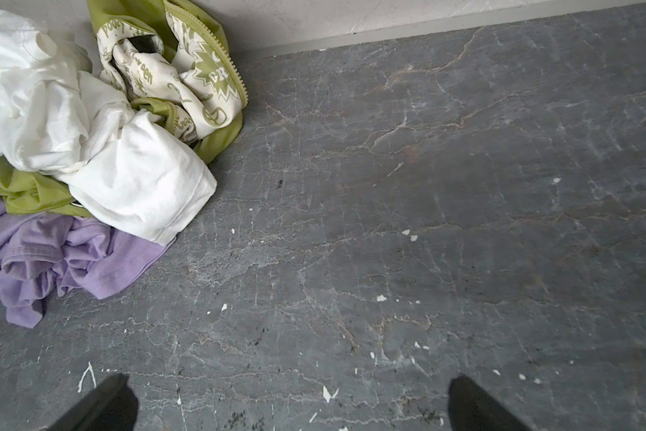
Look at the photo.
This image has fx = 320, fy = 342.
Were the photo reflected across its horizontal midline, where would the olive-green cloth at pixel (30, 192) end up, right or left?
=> Left.
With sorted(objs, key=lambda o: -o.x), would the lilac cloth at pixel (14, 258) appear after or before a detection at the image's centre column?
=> After.
